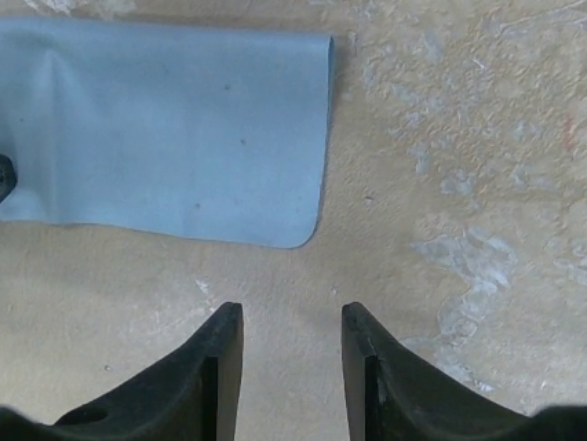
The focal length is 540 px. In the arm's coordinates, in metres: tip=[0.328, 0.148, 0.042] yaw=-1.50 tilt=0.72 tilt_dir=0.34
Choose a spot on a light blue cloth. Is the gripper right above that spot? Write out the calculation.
Light blue cloth: pixel (178, 131)
Where the gripper would land: (312, 287)
Gap right in the picture ~ -0.044 m
Gap up in the picture ~ 0.050 m
Picture right, in the arm's axes = (cos(yaw), sin(yaw)) = (cos(-1.50), sin(-1.50)) = (0.071, -0.997)
Picture up, in the arm's axes = (-sin(yaw), cos(yaw)) = (0.997, 0.071)
Move = gap right * picture right + gap up * picture up = -0.044 * (0.071, -0.997) + 0.050 * (0.997, 0.071) = (0.047, 0.047) m
New position = tip + move = (0.328, 0.148) + (0.047, 0.047) = (0.375, 0.195) m
Length of the move = sqrt(0.047**2 + 0.047**2) = 0.066 m
Lined up (within 0.02 m)? 0.066 >= 0.02, so no
